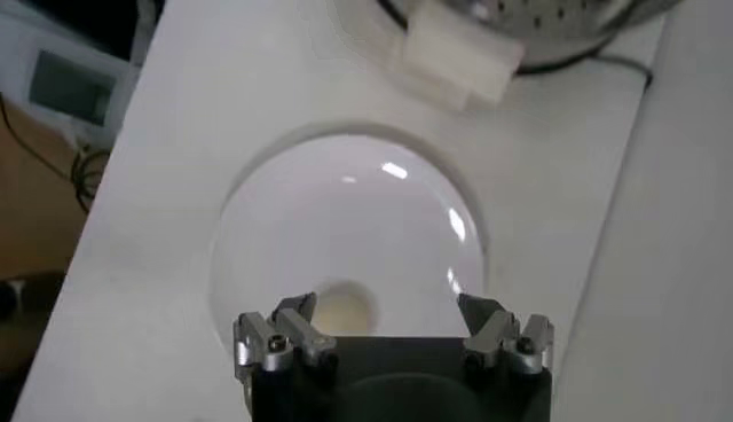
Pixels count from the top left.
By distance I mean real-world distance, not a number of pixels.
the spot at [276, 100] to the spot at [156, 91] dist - 13 cm
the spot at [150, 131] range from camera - 42 cm
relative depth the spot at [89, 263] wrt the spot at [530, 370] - 27 cm
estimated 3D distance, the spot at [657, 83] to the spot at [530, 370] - 52 cm
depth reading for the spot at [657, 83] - 49 cm
